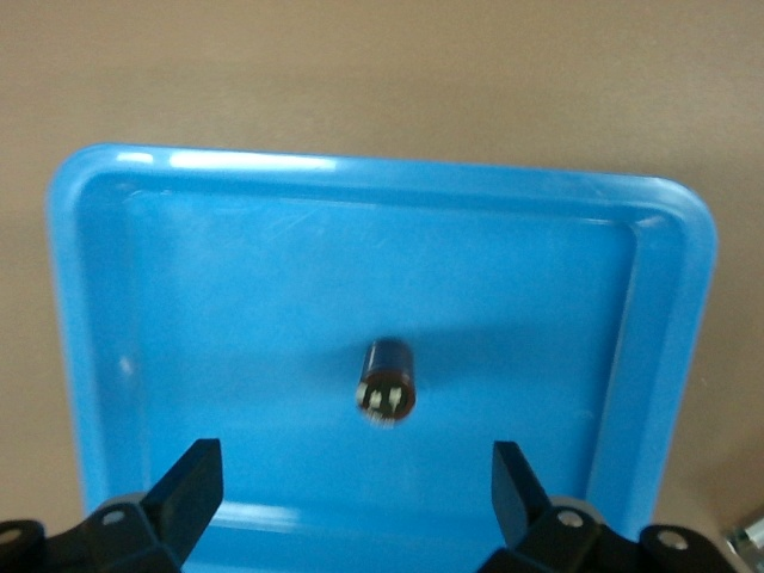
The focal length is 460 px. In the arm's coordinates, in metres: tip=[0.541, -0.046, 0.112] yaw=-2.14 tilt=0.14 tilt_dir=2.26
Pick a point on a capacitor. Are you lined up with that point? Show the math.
Capacitor: pixel (387, 382)
Going straight down, the gripper lands at: (370, 390)
Gap right in the image ≈ 0.008 m
Gap up in the image ≈ 0.004 m
Image right, in the arm's axes = (cos(yaw), sin(yaw)) = (cos(-2.14), sin(-2.14)) = (-0.539, -0.842)
Image up, in the arm's axes = (-sin(yaw), cos(yaw)) = (0.842, -0.539)
Move = gap right × image right + gap up × image up = 0.008 × (-0.539, -0.842) + 0.004 × (0.842, -0.539) = (-0.001, -0.009) m
New position = tip + move = (0.541, -0.046) + (-0.001, -0.009) = (0.540, -0.055) m
Distance to move = √((-0.001)² + (-0.009)²) = 0.009 m
Lined up (within 0.02 m)? 0.009 < 0.02, so yes
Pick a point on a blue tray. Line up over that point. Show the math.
Blue tray: pixel (357, 178)
Going straight down, the gripper lands at: (370, 390)
Gap right in the image ≈ -0.006 m
Gap up in the image ≈ 0.102 m
Image right, in the arm's axes = (cos(yaw), sin(yaw)) = (cos(-2.14), sin(-2.14)) = (-0.539, -0.842)
Image up, in the arm's axes = (-sin(yaw), cos(yaw)) = (0.842, -0.539)
Move = gap right × image right + gap up × image up = -0.006 × (-0.539, -0.842) + 0.102 × (0.842, -0.539) = (0.089, -0.050) m
New position = tip + move = (0.541, -0.046) + (0.089, -0.050) = (0.630, -0.096) m
Distance to move = √(0.089² + (-0.050)²) = 0.102 m
Lined up before the move (within 0.02 m)? 0.102 ≥ 0.02, so no
